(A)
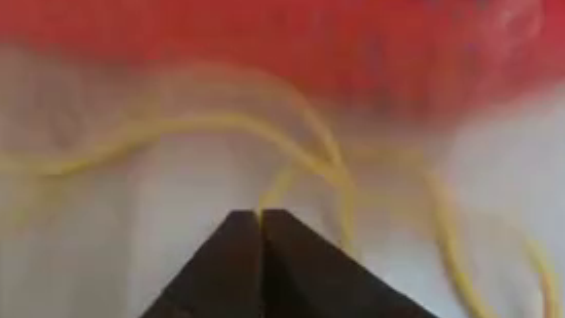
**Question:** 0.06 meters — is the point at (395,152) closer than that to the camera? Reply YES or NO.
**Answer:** NO

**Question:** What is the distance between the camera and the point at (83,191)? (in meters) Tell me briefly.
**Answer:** Looks like 0.128 meters.

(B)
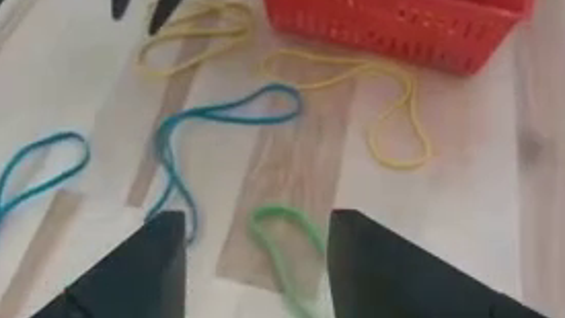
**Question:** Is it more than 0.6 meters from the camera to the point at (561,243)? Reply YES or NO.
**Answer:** NO

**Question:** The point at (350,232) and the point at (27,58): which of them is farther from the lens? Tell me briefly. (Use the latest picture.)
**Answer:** Probably the point at (27,58).

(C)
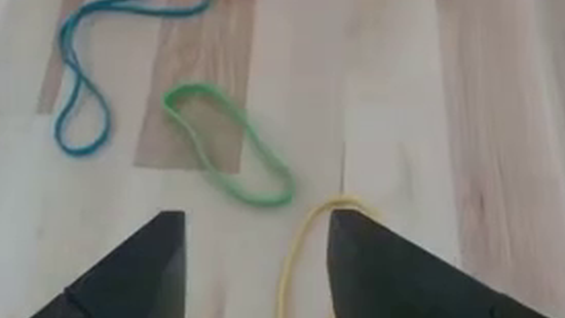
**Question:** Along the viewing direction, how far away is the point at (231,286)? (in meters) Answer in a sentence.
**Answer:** It's 0.260 meters away.

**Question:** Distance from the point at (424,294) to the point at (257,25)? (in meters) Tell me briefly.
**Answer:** About 0.263 meters.

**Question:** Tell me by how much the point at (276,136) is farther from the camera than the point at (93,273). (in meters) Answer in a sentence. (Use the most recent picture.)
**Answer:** The point at (276,136) is farther by 0.216 meters.

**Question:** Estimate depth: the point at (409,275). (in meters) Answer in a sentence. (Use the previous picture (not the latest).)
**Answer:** That's 0.084 meters.

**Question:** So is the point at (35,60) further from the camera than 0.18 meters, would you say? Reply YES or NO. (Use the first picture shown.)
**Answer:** NO

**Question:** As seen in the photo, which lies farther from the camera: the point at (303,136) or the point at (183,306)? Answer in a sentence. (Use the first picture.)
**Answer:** The farther one is the point at (303,136).

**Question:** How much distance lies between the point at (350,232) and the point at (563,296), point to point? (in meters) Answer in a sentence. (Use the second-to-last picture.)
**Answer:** It comes to 0.248 meters.

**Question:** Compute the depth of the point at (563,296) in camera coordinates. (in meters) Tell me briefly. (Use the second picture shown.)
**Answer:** Looks like 0.315 meters.

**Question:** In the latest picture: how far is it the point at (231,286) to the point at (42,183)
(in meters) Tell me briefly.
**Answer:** Close to 0.095 meters.

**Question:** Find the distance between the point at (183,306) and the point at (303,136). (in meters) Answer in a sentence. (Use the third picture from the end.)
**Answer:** It's about 0.068 meters.

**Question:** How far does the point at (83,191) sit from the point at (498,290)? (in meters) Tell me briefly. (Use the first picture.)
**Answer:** Somewhere around 0.081 meters.

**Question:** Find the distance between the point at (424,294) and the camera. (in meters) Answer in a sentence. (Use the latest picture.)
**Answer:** It's roughly 0.079 meters from the lens.

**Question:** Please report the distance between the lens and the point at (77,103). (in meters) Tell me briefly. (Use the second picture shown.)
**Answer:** 0.361 meters from the camera.

